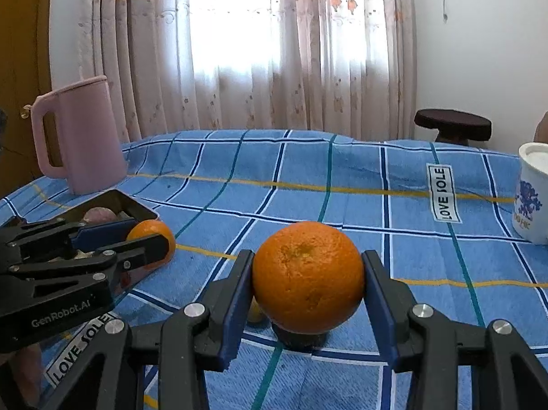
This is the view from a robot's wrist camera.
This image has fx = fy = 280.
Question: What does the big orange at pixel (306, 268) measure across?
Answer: 0.043 m

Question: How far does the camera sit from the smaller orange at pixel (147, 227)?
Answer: 0.176 m

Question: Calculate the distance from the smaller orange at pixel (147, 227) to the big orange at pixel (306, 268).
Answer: 0.139 m

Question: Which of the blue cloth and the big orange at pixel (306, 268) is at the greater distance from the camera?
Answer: the blue cloth

